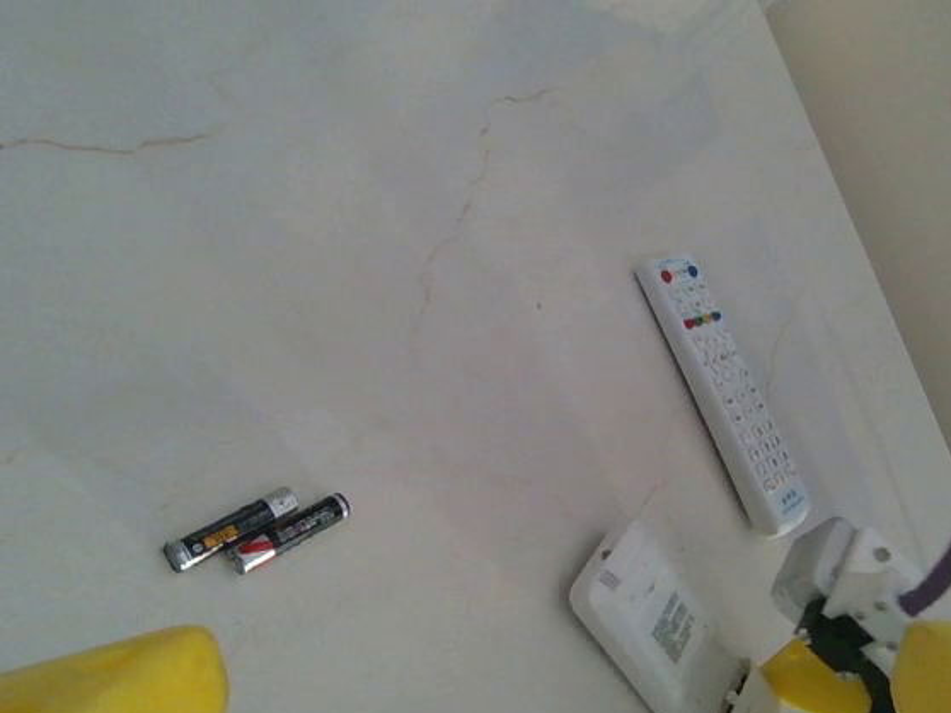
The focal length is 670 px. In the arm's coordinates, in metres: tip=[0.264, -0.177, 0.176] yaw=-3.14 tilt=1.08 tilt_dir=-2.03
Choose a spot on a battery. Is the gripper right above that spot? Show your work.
Battery: pixel (183, 553)
Where the gripper would land: (228, 703)
Error right in the picture: about -0.024 m
Error up in the picture: about 0.042 m
Picture right, in the arm's axes = (cos(yaw), sin(yaw)) = (cos(-3.14), sin(-3.14)) = (-1.000, -0.002)
Picture up, in the arm's axes = (-sin(yaw), cos(yaw)) = (0.002, -1.000)
Move = error right * picture right + error up * picture up = -0.024 * (-1.000, -0.002) + 0.042 * (0.002, -1.000) = (0.024, -0.042) m
Target = tip + move = (0.264, -0.177) + (0.024, -0.042) = (0.288, -0.219) m
Length of the move = sqrt(0.024^2 + (-0.042)^2) = 0.048 m
Lined up (within 0.02 m)? 0.048 >= 0.02, so no
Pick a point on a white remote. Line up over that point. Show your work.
White remote: pixel (762, 469)
Where the gripper would land: (228, 703)
Error right in the picture: about 0.265 m
Error up in the picture: about 0.132 m
Picture right, in the arm's axes = (cos(yaw), sin(yaw)) = (cos(-3.14), sin(-3.14)) = (-1.000, -0.002)
Picture up, in the arm's axes = (-sin(yaw), cos(yaw)) = (0.002, -1.000)
Move = error right * picture right + error up * picture up = 0.265 * (-1.000, -0.002) + 0.132 * (0.002, -1.000) = (-0.265, -0.133) m
Target = tip + move = (0.264, -0.177) + (-0.265, -0.133) = (-0.001, -0.310) m
Length of the move = sqrt((-0.265)^2 + (-0.133)^2) = 0.297 m
Lined up before moving (within 0.02 m)? 0.297 >= 0.02, so no
